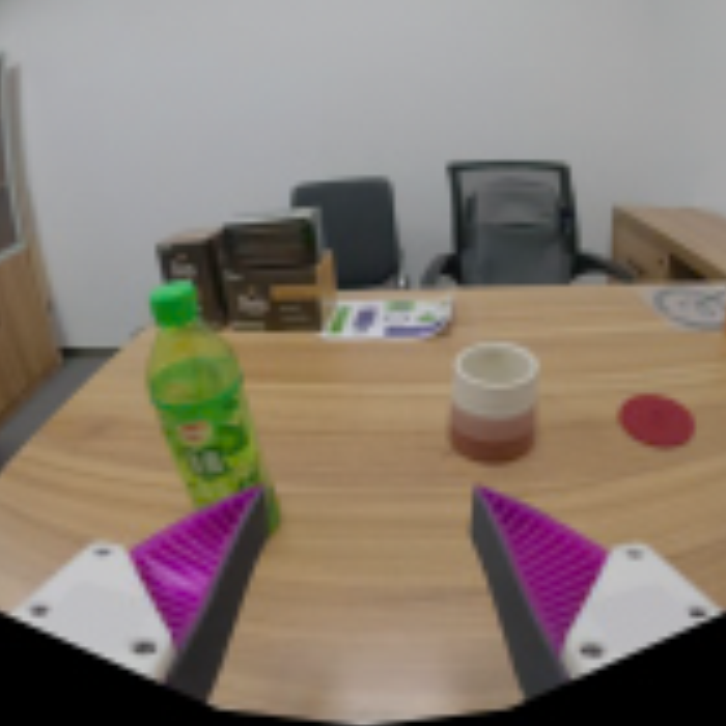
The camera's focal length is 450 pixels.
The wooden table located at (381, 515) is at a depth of 37.5 centimetres.
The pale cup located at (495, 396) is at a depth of 38.6 centimetres.
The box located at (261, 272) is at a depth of 64.9 centimetres.
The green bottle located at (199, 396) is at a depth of 28.0 centimetres.
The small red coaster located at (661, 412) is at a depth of 43.3 centimetres.
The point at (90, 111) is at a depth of 165.0 centimetres.
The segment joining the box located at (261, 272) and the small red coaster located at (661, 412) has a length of 56.9 centimetres.
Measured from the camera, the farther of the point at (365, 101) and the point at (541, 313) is the point at (365, 101).
